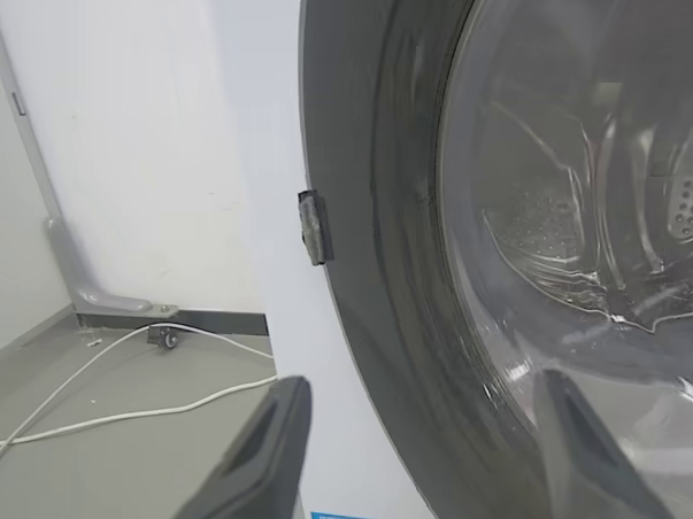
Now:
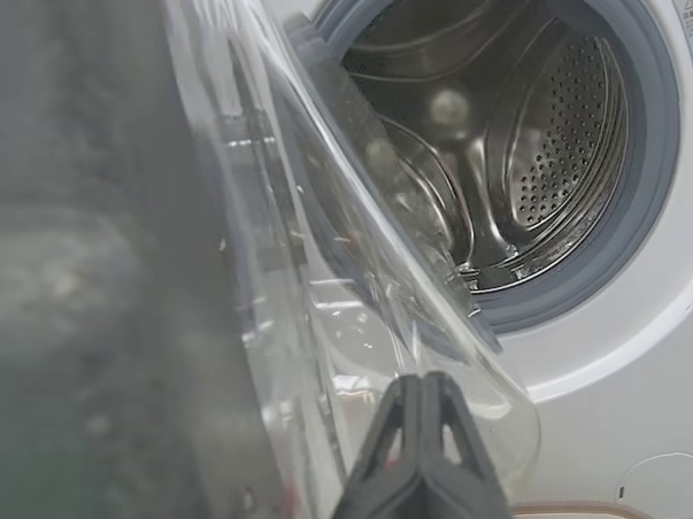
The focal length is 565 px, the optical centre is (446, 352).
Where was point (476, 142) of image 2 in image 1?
[642, 135]
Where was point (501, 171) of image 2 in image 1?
[665, 173]
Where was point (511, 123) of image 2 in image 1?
[688, 116]
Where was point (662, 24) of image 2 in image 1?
out of view
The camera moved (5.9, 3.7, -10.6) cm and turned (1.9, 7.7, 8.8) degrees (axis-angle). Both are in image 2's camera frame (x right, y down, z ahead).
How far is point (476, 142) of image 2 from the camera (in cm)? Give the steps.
Same point in image 1: (642, 135)
Lens distortion: small
With the camera's turn undone = (642, 135) rotated by (-1.9, -7.7, -8.8) degrees = (527, 142)
Shift in x = 527 - 476 = 51 px
Pixels from centre = 527 - 446 = 81 px
Depth = (focal length * move right - pixels from centre * move ahead) / shift = (565 * 5.9 - 81 * (-10.6)) / 51 = (3333.5 - (-858.6)) / 51 = 4192.1 / 51 = 82.2 cm
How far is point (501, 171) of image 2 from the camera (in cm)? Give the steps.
Same point in image 1: (665, 173)
Lens distortion: small
With the camera's turn undone = (665, 173) rotated by (-1.9, -7.7, -8.8) degrees = (553, 176)
Shift in x = 553 - 501 = 52 px
Pixels from centre = 553 - 446 = 107 px
Depth = (focal length * move right - pixels from centre * move ahead) / shift = (565 * 5.9 - 107 * (-10.6)) / 52 = (3333.5 - (-1134.2)) / 52 = 4467.7 / 52 = 85.9 cm
